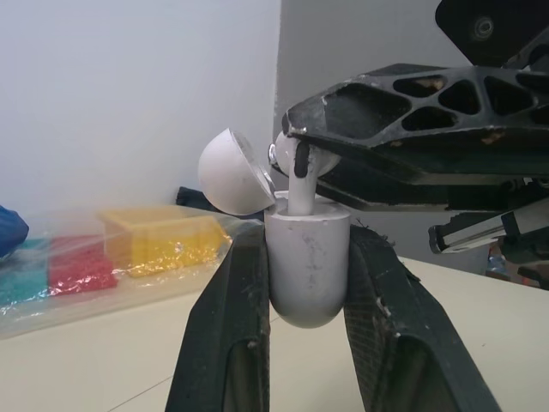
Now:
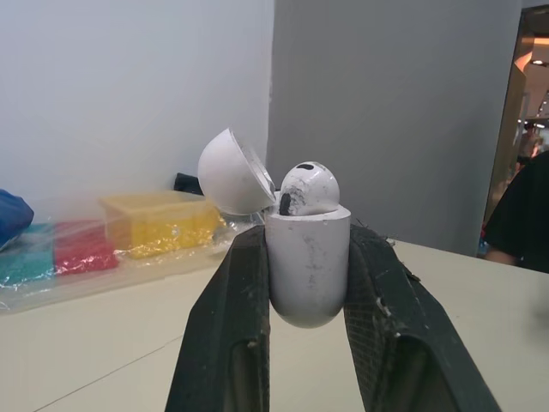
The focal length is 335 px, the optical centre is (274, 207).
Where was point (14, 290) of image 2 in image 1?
[2, 314]
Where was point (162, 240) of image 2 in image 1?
[164, 259]
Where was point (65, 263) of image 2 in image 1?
[60, 283]
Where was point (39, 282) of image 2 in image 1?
[30, 305]
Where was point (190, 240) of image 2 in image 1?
[193, 259]
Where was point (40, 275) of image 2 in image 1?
[32, 297]
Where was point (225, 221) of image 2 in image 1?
[230, 237]
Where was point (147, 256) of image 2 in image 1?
[148, 275]
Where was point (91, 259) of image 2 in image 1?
[88, 279]
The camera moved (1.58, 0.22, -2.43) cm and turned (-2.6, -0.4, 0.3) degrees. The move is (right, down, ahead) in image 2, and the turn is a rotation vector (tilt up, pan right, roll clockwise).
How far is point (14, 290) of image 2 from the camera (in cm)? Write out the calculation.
Same point in image 1: (2, 314)
Lens distortion: small
With the camera's turn undone = (2, 314) rotated by (2.6, 0.4, -0.3) degrees = (10, 298)
Shift in y = 298 - 290 = 8 px, too small to triangulate
Estimated depth ≈ 36.0 cm
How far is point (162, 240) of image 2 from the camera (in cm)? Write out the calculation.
Same point in image 1: (164, 259)
Lens distortion: small
With the camera's turn undone = (164, 259) rotated by (2.6, 0.4, -0.3) degrees = (167, 244)
Shift in x = 167 - 162 = 5 px, too small to triangulate
Estimated depth ≈ 49.8 cm
